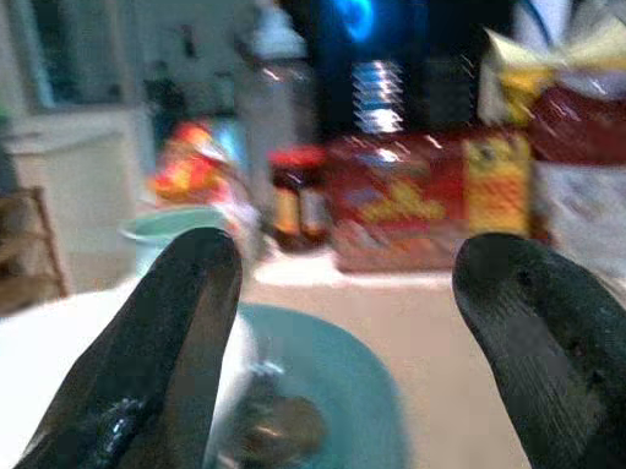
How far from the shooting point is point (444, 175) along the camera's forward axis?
1.364ft

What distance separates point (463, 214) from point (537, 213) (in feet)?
0.197

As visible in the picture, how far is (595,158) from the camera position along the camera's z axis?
0.377 meters

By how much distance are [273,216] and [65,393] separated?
1.487ft

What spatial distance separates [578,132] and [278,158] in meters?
0.272

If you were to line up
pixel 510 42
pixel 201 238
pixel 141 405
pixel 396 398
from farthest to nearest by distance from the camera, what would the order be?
pixel 510 42 → pixel 396 398 → pixel 201 238 → pixel 141 405

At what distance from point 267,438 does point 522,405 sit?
0.594 ft

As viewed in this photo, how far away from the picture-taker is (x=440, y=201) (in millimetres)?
421

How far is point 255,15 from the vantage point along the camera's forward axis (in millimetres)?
544

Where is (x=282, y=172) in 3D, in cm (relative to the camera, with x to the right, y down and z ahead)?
(-3.1, -6.4, 50.1)

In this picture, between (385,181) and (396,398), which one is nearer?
(396,398)

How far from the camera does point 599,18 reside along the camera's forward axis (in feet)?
1.747

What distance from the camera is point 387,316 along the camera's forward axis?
377mm

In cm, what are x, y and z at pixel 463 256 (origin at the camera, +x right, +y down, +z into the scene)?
(3.1, 0.4, 10.1)

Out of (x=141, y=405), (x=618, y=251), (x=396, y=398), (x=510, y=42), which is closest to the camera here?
(x=141, y=405)

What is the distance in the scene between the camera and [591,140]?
0.380 meters

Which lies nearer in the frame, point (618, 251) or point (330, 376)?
point (330, 376)

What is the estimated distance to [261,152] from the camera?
0.552 m

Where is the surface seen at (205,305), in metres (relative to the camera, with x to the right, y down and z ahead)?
(-0.016, 0.010, 0.074)

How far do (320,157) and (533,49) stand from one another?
0.281 metres

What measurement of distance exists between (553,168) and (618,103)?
0.066m

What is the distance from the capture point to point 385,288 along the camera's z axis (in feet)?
1.399

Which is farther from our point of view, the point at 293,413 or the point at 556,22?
the point at 556,22
